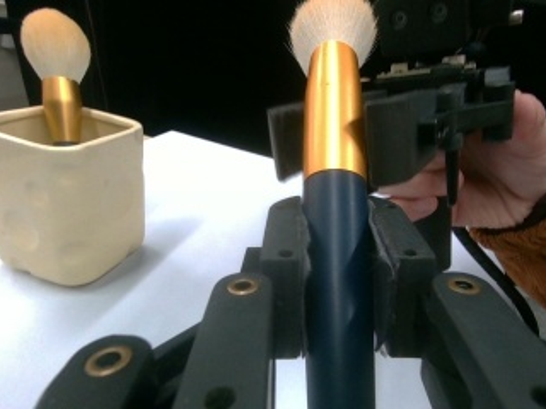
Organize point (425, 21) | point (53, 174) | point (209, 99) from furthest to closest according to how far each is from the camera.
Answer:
point (209, 99) → point (53, 174) → point (425, 21)

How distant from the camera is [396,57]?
195 mm

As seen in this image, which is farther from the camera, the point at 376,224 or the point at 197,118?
the point at 197,118

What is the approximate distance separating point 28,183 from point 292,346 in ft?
0.73

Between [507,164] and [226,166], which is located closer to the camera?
[507,164]

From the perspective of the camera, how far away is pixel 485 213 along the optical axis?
21.7 centimetres

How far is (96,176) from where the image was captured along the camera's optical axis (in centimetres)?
24.2

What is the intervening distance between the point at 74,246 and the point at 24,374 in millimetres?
77

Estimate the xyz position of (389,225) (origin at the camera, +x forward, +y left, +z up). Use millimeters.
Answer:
(78, -25, -5)

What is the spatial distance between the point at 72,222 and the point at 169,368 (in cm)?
21.2

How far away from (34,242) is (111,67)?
3.296ft

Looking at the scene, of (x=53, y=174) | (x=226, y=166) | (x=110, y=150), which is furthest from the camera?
(x=226, y=166)

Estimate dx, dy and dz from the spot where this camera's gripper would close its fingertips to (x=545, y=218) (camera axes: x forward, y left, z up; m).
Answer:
(0.111, -0.155, -0.003)

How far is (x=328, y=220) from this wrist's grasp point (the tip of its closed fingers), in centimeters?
3.2

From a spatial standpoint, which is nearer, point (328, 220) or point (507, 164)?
point (328, 220)

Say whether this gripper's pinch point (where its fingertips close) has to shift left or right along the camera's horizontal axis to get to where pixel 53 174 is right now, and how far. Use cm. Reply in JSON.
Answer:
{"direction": "left", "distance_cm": 14.7}

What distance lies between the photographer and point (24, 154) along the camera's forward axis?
0.22 metres

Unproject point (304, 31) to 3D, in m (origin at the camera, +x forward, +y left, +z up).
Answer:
(0.102, -0.009, 0.048)

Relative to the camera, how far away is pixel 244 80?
0.84 m

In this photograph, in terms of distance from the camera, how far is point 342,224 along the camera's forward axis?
79mm

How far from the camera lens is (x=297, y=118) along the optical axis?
124 millimetres

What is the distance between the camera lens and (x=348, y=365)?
0.07 meters

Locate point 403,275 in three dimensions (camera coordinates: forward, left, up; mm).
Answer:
(64, -23, -13)

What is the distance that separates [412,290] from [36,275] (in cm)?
28.2

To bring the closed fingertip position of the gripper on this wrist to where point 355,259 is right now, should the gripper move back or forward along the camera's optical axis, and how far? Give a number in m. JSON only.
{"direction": "back", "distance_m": 0.035}

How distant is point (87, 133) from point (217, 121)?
0.65m

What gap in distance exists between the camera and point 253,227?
0.38 m
